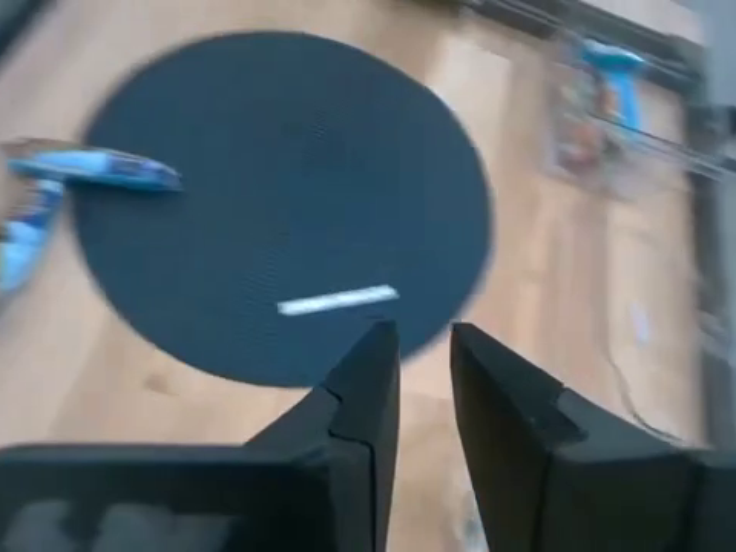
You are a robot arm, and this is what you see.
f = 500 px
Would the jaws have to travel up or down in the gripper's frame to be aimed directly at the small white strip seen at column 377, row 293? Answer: down
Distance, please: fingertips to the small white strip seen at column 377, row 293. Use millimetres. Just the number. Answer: 328
